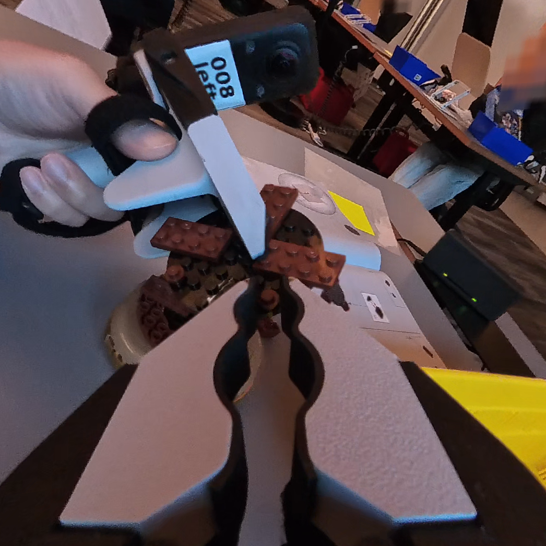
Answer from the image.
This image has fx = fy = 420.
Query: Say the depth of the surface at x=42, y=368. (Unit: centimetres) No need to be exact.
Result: 22 cm
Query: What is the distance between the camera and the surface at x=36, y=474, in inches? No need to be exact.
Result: 3 in
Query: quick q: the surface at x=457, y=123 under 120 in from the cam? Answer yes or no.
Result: yes
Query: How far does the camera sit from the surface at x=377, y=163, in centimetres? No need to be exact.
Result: 356 cm
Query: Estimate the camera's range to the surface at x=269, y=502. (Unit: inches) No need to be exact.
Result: 9 in
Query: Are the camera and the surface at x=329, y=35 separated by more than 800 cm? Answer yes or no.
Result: no
